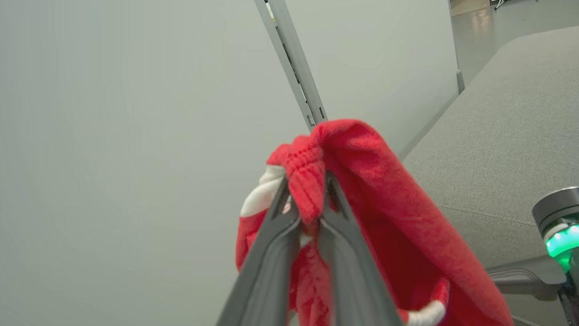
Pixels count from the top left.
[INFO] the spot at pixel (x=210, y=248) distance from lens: 63 cm
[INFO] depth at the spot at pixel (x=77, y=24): 44 cm
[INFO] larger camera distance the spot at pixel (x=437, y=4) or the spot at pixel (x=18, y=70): the spot at pixel (x=437, y=4)
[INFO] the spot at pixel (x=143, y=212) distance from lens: 54 cm
